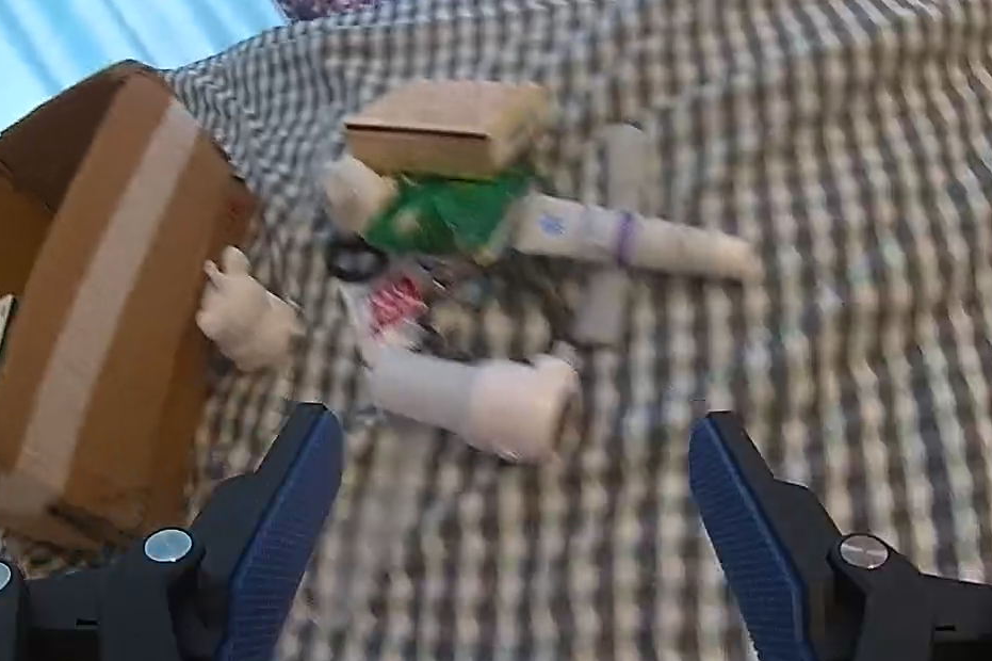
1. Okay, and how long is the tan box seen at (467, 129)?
It measures roughly 11.9 centimetres.
